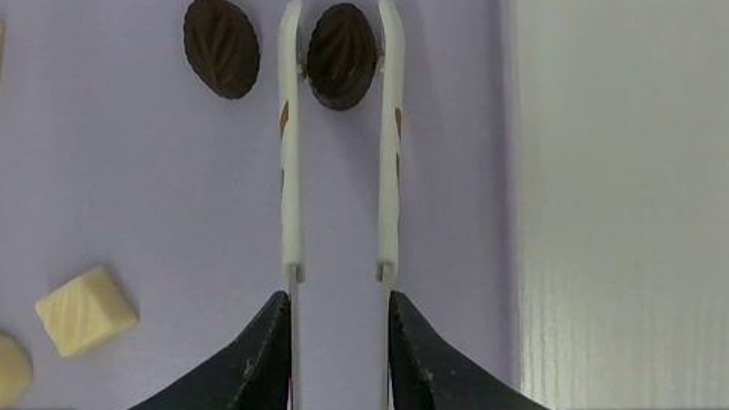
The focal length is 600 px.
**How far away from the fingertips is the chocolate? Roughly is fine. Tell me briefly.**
About 88 millimetres from the chocolate.

